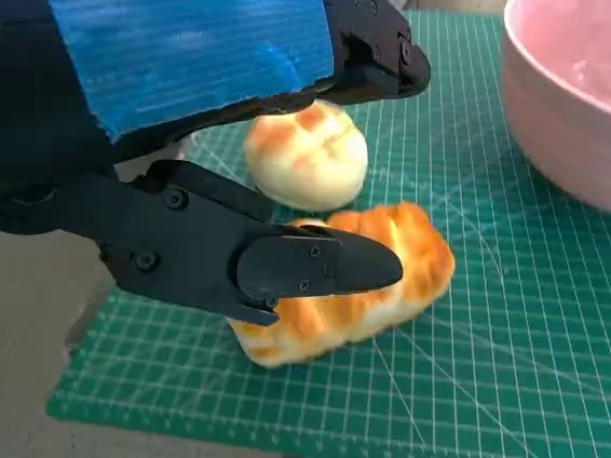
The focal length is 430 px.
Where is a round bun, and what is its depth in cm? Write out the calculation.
Location: (306, 153)
Edges: (252, 175), (365, 144)
Span in pixels = sqrt((365 - 252)**2 + (175 - 144)**2) = 117 px
Real span ~ 7.1 cm
Depth = focal length * real span / span in pixels = 430 * 7.1 / 117 = 26.1 cm
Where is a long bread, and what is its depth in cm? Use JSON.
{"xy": [368, 312], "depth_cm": 18.3}
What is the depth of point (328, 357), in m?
0.20
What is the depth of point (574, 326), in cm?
21.7
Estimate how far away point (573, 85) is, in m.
0.30
